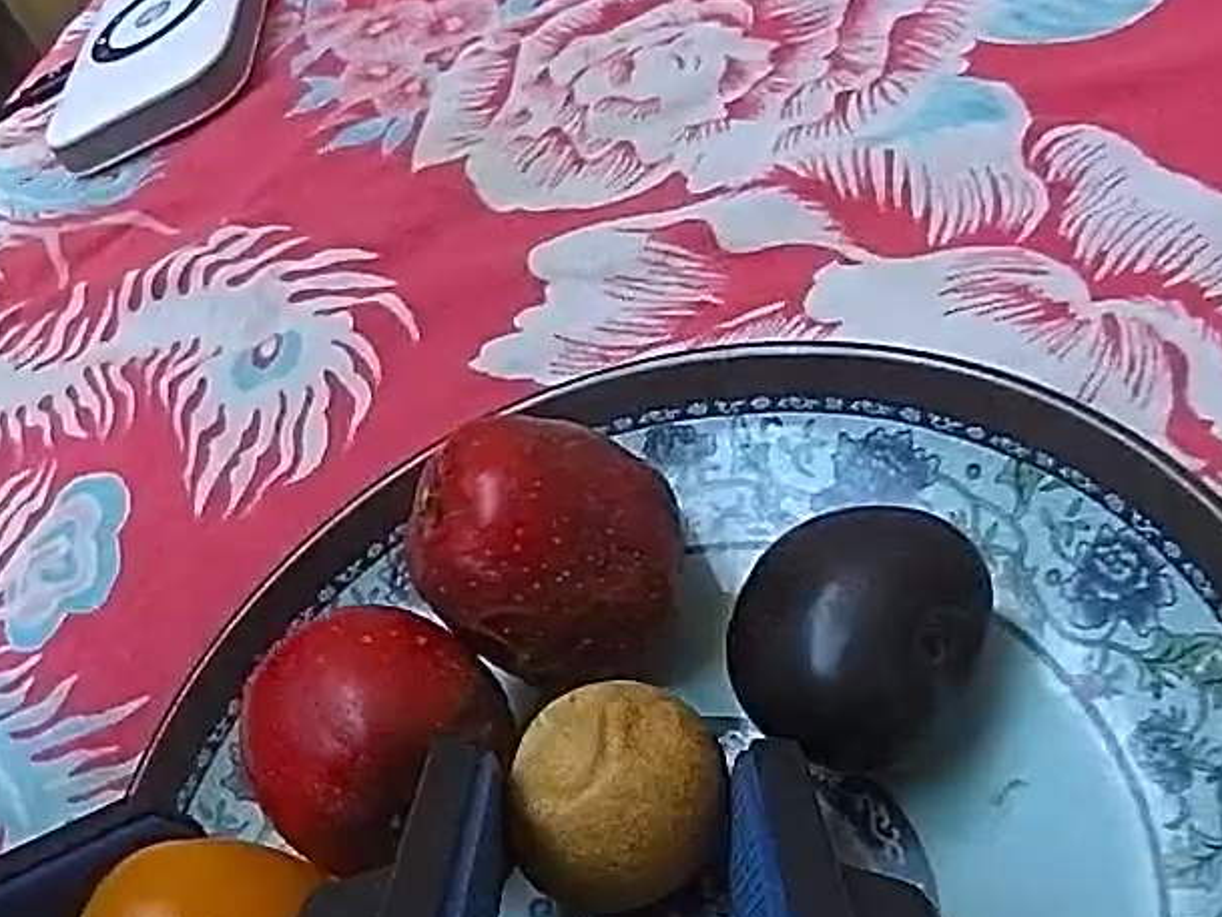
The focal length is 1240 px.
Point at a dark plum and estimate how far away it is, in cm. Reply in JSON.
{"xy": [863, 641], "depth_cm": 11.9}
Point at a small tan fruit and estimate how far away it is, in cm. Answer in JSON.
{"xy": [613, 791], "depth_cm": 11.5}
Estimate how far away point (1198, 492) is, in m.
0.123
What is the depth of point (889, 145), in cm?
19.7
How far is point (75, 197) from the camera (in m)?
0.295
